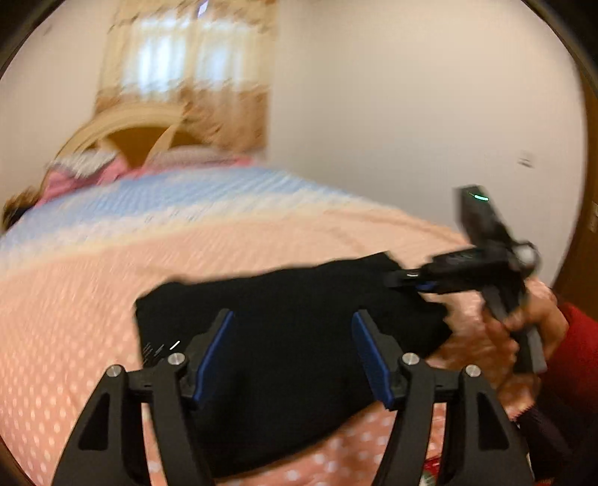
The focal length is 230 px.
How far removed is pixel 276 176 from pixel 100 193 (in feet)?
2.85

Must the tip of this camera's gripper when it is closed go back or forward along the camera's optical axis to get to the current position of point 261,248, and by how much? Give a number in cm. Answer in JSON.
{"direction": "forward", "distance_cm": 22.7}

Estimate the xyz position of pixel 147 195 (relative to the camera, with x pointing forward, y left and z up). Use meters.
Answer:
(0.693, 0.528, 0.219)

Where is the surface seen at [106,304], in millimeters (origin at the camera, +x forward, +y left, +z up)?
(220, 242, -65)

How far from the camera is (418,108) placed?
103.2cm

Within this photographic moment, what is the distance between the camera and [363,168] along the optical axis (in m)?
1.50

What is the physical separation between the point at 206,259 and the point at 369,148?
149.8 centimetres

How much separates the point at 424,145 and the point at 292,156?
4.076 ft

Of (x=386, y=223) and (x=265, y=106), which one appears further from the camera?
(x=265, y=106)

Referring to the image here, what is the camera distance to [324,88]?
5.010ft

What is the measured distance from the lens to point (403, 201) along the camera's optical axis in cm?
131.8

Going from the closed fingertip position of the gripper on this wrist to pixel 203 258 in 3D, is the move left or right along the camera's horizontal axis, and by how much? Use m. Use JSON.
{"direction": "left", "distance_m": 0.129}

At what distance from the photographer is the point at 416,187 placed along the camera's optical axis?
121.1 centimetres

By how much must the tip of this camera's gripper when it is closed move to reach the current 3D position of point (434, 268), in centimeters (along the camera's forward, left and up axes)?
(3.8, -12.5, 2.3)

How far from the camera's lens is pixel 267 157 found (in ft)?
6.39

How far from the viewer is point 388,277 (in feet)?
0.77

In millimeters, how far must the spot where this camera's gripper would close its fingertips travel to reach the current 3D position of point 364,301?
116

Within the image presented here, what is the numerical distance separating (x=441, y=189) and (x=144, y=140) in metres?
2.05

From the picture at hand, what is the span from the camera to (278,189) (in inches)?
31.65

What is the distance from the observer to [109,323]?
0.20 metres

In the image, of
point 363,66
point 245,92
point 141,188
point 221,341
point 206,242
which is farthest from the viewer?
point 245,92

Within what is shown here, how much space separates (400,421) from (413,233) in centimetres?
50.9

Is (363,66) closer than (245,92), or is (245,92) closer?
(363,66)

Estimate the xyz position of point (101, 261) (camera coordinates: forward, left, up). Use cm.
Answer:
(30.9, 34.8, -1.2)

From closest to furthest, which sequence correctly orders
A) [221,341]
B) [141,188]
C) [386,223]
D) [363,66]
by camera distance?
1. [221,341]
2. [386,223]
3. [141,188]
4. [363,66]

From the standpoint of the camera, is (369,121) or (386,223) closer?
(386,223)

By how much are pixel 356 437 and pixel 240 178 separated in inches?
38.92
